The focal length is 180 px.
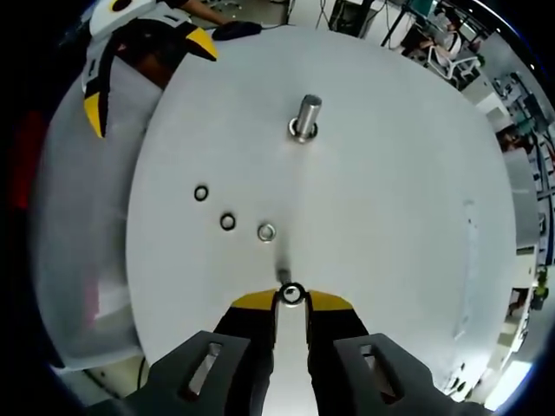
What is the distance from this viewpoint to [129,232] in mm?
177

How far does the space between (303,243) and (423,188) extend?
0.675 ft

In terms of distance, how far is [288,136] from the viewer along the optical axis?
0.213 m

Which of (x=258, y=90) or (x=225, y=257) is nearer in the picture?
(x=225, y=257)

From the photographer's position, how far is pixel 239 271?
182mm

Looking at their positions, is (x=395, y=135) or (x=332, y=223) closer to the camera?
(x=332, y=223)

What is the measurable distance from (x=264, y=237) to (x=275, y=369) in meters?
0.168

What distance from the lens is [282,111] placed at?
21.9 cm

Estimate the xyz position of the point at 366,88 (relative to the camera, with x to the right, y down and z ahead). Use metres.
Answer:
(0.142, -0.214, 0.245)

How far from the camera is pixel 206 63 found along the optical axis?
23.1 cm

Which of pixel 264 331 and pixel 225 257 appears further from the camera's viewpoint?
pixel 225 257

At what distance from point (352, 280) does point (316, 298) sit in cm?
11.5

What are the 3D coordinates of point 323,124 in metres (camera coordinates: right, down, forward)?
(0.051, -0.116, 0.220)

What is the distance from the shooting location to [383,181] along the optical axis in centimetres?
21.4

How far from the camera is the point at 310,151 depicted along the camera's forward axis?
0.693 feet

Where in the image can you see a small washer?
[292, 295]

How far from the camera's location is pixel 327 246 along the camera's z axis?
19.4 centimetres

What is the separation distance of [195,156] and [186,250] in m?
0.113
